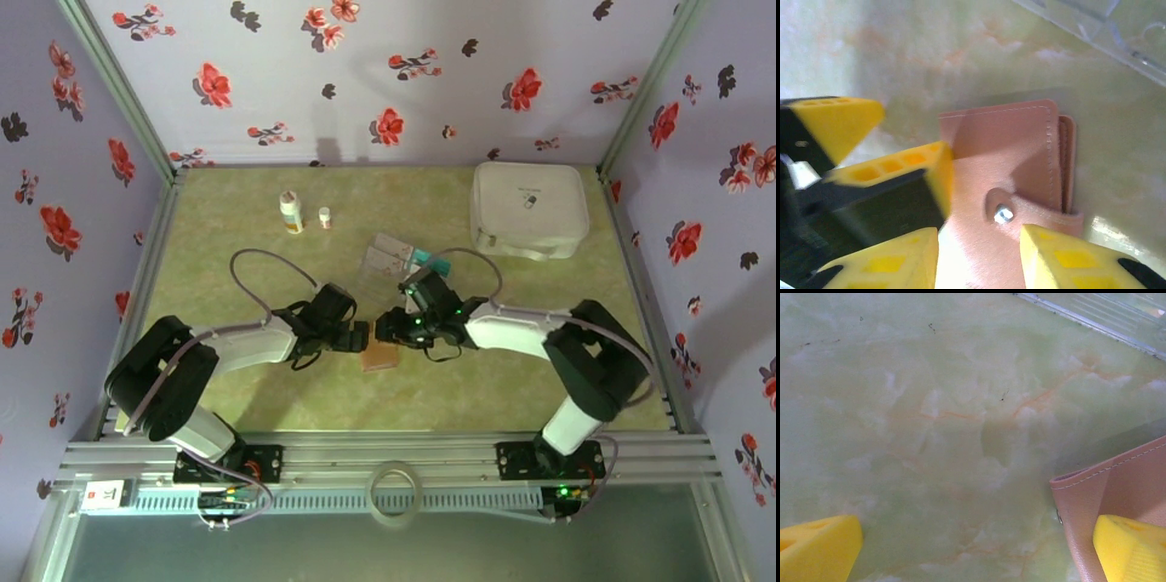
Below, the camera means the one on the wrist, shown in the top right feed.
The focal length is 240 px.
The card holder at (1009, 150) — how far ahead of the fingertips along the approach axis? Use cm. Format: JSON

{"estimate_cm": 3.5}

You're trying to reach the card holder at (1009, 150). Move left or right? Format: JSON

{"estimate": "right"}

